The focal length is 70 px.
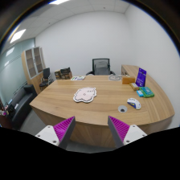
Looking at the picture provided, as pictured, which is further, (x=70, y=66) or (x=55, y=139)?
(x=70, y=66)

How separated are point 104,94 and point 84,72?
1654 mm

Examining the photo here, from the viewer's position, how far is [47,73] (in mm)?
2217

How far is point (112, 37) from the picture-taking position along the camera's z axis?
1.39m

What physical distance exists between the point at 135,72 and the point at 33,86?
8.220ft

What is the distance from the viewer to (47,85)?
2.28 meters

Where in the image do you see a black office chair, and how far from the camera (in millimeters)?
(100, 66), 1475 millimeters

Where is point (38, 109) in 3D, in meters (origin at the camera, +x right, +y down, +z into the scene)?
(-0.504, 0.193, 0.521)

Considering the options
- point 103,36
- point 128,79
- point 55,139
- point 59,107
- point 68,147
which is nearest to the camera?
point 55,139

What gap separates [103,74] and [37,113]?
1375mm

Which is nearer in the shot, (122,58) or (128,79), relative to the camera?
(128,79)

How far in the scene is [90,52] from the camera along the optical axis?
1768 mm

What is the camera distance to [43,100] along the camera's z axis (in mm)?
606

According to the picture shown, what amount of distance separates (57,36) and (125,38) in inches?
83.31

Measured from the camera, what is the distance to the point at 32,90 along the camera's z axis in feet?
4.96

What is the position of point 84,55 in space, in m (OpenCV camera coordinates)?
(-0.177, -0.979, 1.860)

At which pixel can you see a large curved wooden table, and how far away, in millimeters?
[92, 102], 525 millimeters

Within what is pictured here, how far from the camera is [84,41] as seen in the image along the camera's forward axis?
161.7 cm

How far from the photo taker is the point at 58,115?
439mm
